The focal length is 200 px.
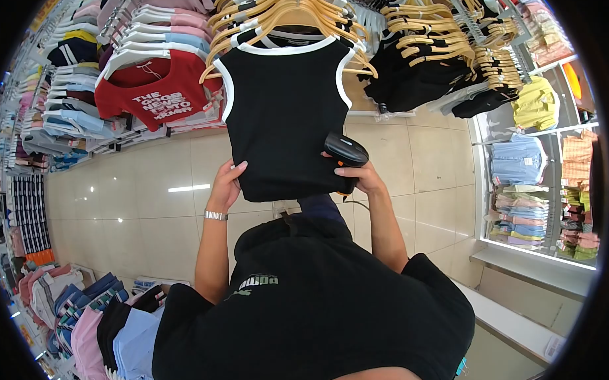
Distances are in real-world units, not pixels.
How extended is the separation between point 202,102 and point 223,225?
505 mm

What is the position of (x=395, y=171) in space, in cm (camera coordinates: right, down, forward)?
(72.1, -14.5, 148.3)

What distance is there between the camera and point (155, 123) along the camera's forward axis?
654mm

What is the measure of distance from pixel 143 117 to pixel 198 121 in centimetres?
41.6

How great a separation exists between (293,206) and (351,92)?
86.6 centimetres

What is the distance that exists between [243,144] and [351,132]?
110.5 cm

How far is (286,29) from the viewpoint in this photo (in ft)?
1.375

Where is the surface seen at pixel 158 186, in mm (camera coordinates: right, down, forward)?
(-1069, -19, 1208)

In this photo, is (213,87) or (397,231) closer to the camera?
(397,231)

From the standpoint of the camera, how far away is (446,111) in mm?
885

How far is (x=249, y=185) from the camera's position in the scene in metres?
0.459

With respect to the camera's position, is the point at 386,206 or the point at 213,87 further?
the point at 213,87

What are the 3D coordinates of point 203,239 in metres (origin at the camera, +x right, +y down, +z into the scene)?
(-0.227, 0.115, 0.410)

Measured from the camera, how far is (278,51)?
13.50 inches

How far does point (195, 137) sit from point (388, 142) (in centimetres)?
143.9

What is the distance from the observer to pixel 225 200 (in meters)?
0.440

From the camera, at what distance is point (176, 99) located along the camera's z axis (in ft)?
1.861

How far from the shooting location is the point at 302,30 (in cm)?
42.3

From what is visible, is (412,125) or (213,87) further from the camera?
(412,125)

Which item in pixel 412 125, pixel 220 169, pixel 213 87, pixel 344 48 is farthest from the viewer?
pixel 412 125

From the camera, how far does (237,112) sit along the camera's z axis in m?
0.404

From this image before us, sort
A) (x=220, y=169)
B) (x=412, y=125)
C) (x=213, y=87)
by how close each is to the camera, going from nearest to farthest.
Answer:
1. (x=220, y=169)
2. (x=213, y=87)
3. (x=412, y=125)

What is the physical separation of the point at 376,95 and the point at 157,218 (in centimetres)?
157.4
